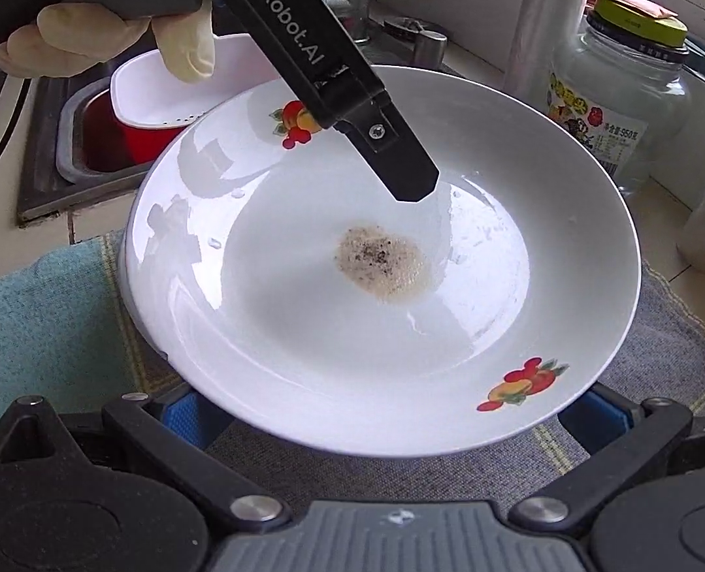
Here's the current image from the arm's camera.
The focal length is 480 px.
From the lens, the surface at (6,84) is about 45 centimetres away.
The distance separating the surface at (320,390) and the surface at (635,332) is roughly 20 centimetres.
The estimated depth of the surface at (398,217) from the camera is 18 centimetres.
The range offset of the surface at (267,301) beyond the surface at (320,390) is 2 centimetres.
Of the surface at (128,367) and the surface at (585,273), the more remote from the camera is the surface at (128,367).
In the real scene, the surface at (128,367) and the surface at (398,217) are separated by 15 centimetres, point to point.
